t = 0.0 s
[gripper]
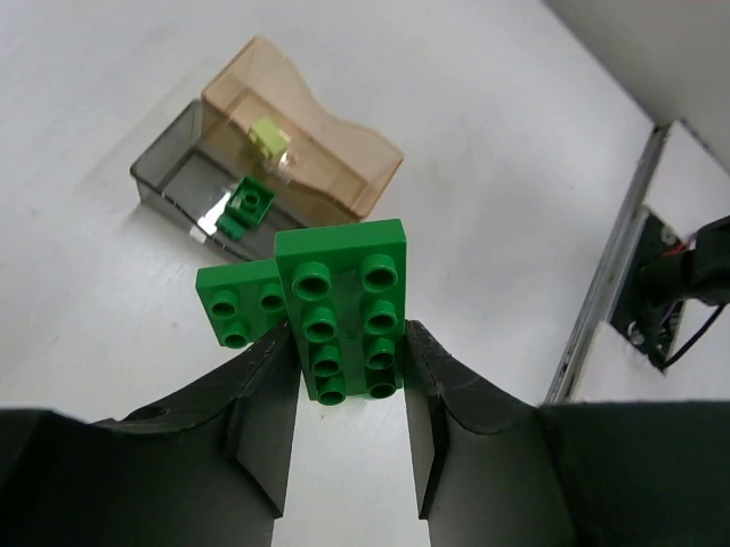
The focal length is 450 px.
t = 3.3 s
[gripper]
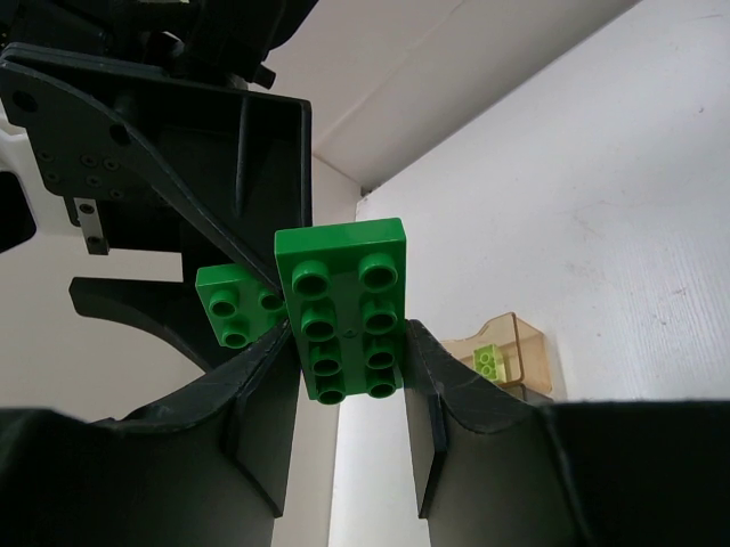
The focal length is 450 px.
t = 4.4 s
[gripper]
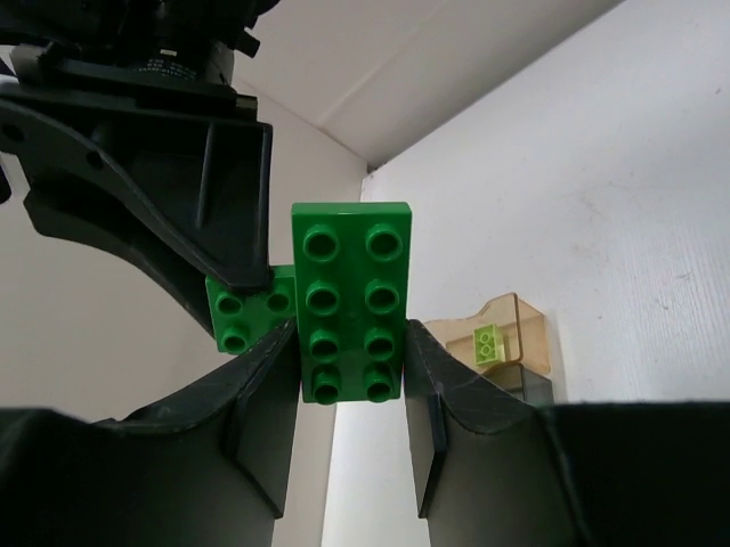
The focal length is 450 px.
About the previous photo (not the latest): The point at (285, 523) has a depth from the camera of 656mm.
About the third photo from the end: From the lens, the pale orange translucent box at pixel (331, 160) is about 443mm away.
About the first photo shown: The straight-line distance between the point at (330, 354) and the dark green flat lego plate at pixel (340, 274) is 28mm.
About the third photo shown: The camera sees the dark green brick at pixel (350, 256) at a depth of 118mm.
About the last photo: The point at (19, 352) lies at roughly 515mm from the camera.
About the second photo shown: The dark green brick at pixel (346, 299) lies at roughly 118mm from the camera.
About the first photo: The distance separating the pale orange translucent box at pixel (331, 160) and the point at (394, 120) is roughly 95mm.
